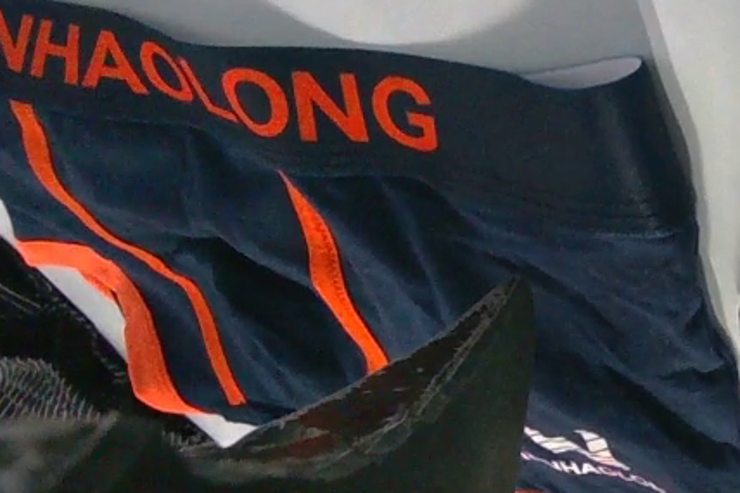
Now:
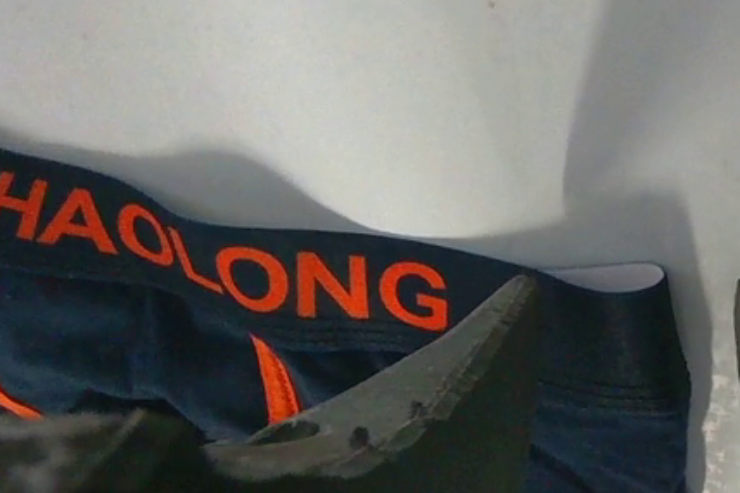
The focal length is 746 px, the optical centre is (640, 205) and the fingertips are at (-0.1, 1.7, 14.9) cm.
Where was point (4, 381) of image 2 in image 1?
[104, 222]
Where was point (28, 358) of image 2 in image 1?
[107, 201]
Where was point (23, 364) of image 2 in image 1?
[106, 206]
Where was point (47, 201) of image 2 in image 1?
[82, 45]
